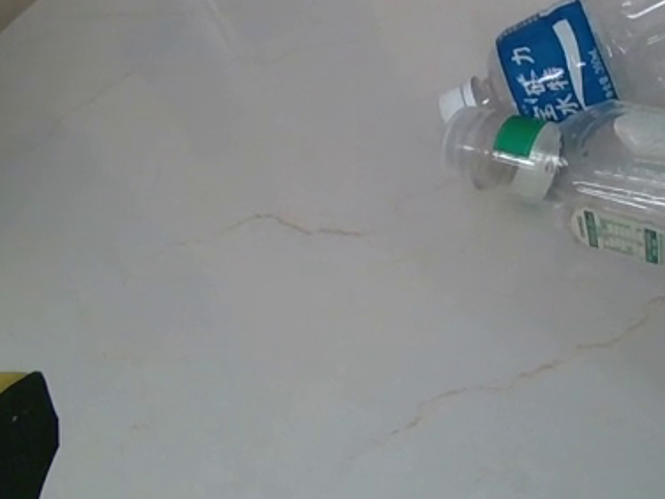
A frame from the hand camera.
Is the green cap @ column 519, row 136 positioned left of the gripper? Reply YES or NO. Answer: NO
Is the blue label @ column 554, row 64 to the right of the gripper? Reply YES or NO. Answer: YES
